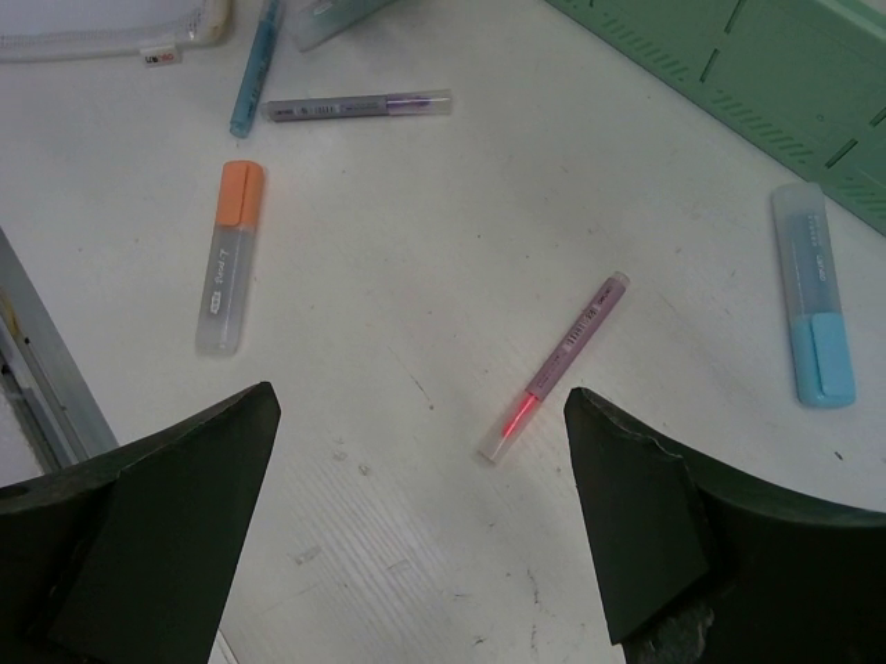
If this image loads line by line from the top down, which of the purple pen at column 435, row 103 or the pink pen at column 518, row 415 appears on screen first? The purple pen
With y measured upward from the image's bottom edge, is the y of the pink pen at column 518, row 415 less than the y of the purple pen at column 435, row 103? Yes
